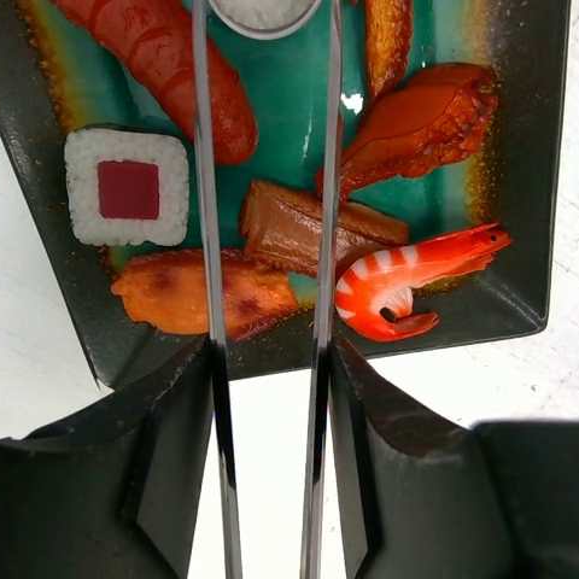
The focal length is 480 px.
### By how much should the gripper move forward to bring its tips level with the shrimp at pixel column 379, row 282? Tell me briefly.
0.041 meters ahead.

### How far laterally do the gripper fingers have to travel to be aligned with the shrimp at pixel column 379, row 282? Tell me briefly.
About 0.041 meters to the right, I think.

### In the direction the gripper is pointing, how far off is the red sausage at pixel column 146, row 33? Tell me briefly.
Around 0.078 meters to go.

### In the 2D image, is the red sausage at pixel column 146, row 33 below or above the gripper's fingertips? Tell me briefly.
The red sausage at pixel column 146, row 33 appears above the gripper's fingertips in the 2D image.

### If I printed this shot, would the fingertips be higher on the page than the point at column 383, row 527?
Yes.

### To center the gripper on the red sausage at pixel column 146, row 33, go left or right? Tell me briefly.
Left.

